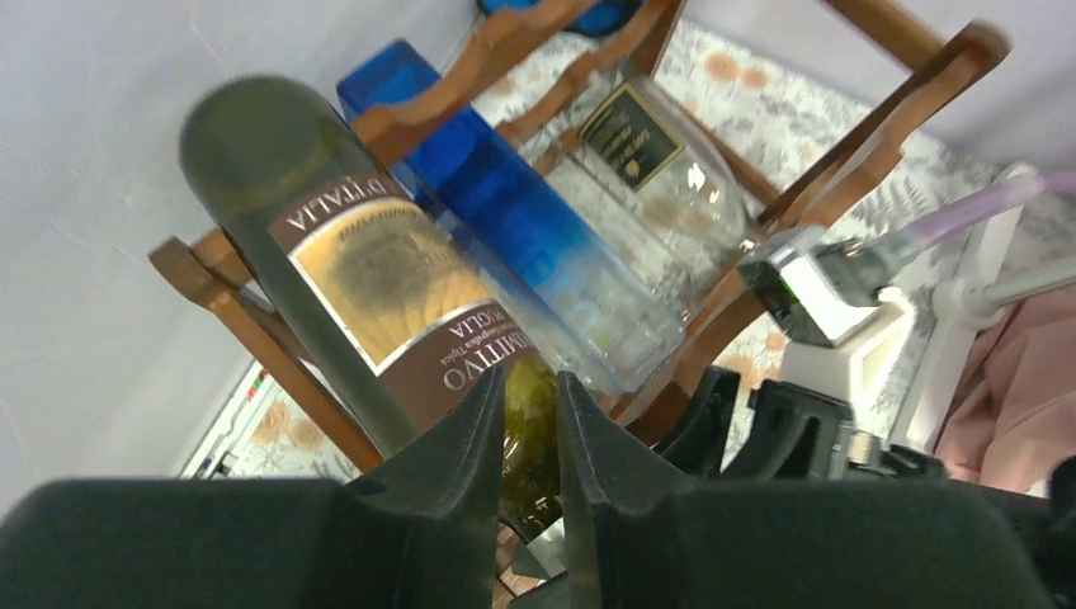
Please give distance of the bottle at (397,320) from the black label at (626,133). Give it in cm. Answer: 36.7 cm
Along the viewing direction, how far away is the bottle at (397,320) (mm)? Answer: 193 mm
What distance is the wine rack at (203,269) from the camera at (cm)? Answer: 25.2 cm
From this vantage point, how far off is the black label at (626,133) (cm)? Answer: 49.5 cm
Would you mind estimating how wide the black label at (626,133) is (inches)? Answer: 3.2 in
